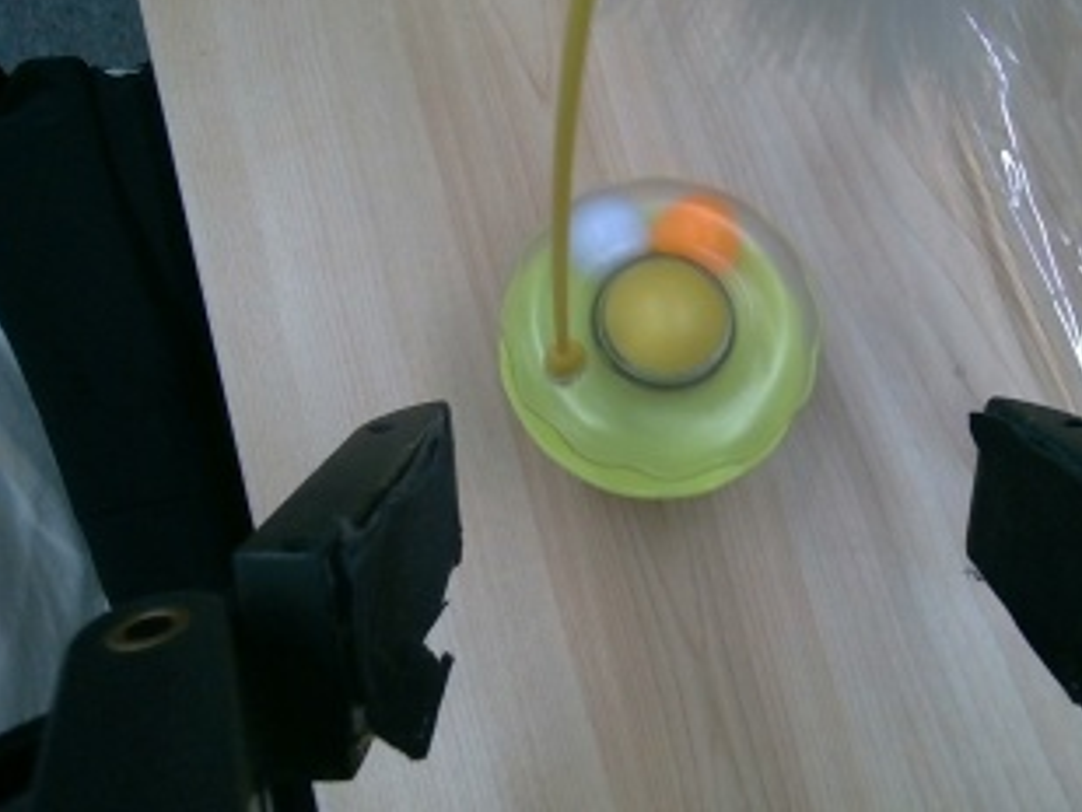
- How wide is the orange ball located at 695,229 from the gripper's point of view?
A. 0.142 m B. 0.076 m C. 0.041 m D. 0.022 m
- D
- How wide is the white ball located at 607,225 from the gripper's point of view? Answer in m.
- 0.020 m.
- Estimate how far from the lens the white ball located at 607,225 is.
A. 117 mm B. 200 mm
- B
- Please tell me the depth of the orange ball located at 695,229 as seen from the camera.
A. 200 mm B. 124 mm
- A
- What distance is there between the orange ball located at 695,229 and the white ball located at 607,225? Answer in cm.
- 2.3 cm.
